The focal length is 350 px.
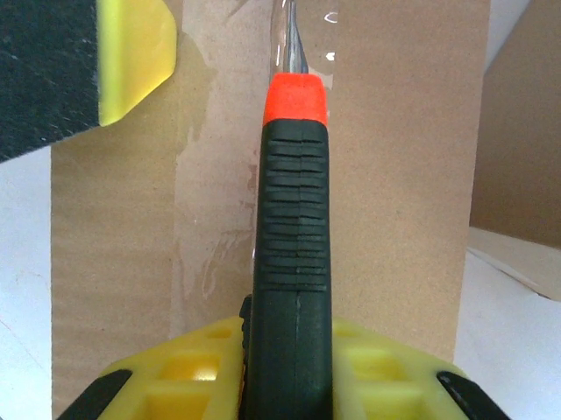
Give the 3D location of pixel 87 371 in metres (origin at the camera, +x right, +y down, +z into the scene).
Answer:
(-0.061, 0.052, 0.109)

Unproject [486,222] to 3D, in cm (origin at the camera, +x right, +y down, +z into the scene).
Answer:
(10.6, 0.6, 17.3)

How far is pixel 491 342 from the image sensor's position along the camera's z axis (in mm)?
286

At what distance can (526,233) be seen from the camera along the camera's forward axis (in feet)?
0.48

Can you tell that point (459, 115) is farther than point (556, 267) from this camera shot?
No

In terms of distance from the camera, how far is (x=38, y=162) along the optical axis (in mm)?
263

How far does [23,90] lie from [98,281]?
0.210 feet

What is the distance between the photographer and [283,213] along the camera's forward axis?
62 mm

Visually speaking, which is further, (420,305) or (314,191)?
(420,305)

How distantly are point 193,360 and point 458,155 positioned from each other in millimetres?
95

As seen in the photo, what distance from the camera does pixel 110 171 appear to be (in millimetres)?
105

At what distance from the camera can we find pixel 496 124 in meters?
0.20

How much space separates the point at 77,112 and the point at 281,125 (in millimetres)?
40

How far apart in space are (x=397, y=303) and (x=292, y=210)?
6.5 cm

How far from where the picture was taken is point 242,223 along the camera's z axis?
107 mm

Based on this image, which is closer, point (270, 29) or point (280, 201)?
point (280, 201)

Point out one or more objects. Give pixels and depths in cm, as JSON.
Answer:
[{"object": "box cutter", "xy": [292, 245], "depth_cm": 6.1}]

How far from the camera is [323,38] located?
0.10 meters
